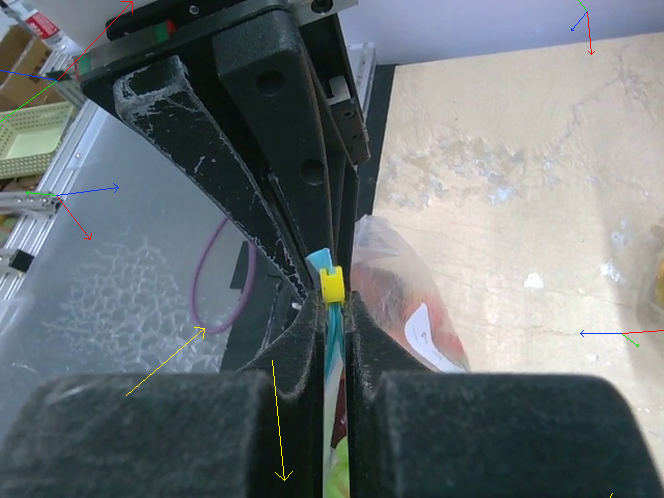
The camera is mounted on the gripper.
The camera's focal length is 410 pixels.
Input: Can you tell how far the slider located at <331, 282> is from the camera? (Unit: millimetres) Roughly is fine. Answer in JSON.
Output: {"result_mm": 146}
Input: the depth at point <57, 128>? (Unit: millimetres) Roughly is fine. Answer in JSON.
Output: {"result_mm": 1280}
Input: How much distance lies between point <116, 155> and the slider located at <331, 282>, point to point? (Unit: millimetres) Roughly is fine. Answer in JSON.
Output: {"result_mm": 697}
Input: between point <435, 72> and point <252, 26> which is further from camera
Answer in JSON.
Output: {"result": "point <435, 72>"}
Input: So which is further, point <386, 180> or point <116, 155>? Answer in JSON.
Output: {"result": "point <116, 155>"}
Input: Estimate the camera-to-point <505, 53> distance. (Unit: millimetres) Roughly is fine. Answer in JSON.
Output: {"result_mm": 552}
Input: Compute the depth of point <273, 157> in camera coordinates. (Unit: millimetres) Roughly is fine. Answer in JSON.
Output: {"result_mm": 125}
